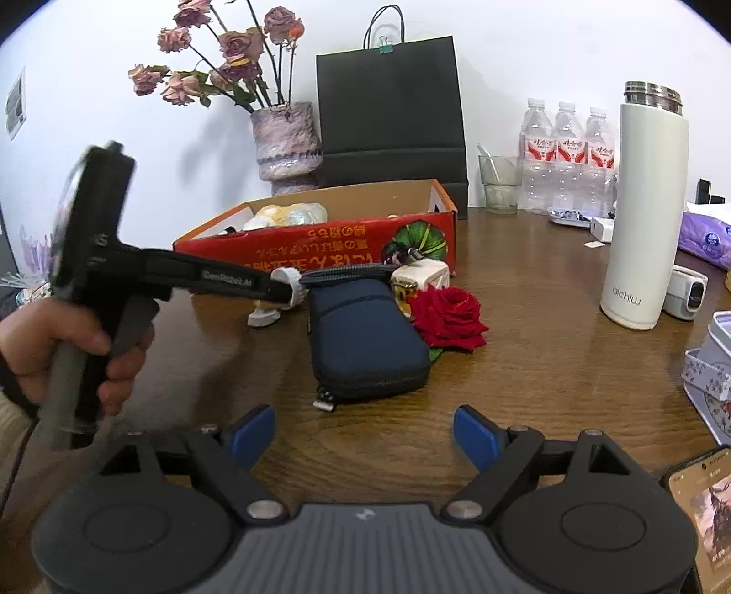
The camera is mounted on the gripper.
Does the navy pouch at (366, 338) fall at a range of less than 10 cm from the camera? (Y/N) N
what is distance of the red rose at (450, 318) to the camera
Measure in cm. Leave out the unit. 22.6
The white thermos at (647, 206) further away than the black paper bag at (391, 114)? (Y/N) N
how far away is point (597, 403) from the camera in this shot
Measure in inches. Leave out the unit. 6.9
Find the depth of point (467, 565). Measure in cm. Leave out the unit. 3.9
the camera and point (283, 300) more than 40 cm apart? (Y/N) N
